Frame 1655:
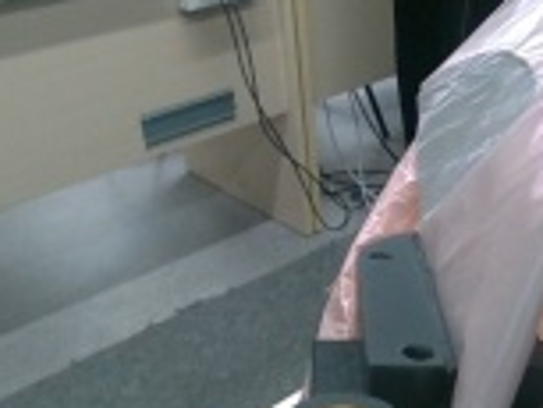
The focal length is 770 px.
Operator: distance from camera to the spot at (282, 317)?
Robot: around 1.56 m
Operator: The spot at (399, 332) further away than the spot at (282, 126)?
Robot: no
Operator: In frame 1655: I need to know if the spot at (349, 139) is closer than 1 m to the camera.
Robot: no
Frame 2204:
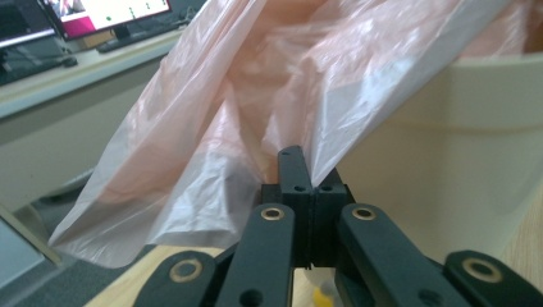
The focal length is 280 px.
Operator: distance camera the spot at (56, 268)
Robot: around 1.24 m
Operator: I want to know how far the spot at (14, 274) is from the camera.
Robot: around 1.15 m
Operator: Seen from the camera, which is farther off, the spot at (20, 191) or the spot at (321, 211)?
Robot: the spot at (20, 191)
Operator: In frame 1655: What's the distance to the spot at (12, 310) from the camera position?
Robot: around 1.70 m
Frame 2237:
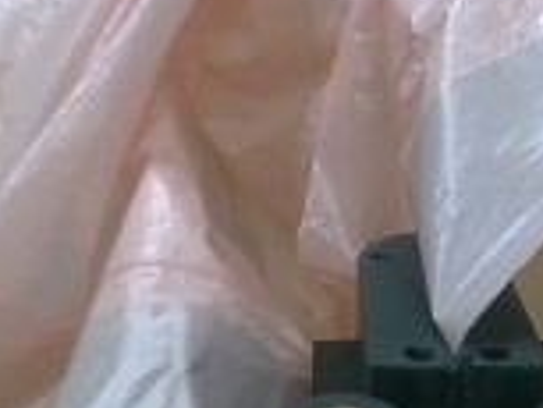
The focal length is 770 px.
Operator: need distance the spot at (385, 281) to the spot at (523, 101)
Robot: around 0.03 m
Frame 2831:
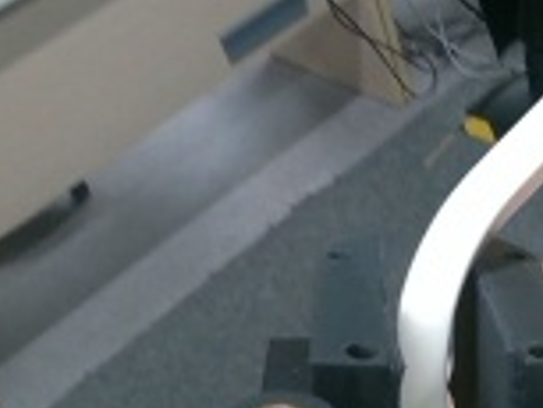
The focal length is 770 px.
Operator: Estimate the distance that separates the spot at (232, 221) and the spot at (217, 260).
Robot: around 0.12 m
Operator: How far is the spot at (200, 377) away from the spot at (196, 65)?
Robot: around 0.61 m
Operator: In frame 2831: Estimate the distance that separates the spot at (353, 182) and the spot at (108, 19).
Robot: around 0.63 m
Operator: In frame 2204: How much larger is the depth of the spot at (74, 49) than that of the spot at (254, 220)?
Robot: around 1.44 m
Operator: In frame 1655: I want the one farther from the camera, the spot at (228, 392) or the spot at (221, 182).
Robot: the spot at (221, 182)
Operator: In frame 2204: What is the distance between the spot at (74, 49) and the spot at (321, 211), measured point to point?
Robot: around 1.89 m
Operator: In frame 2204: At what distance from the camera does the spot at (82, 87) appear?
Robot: around 1.16 m
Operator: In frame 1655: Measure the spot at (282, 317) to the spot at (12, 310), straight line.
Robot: around 0.59 m
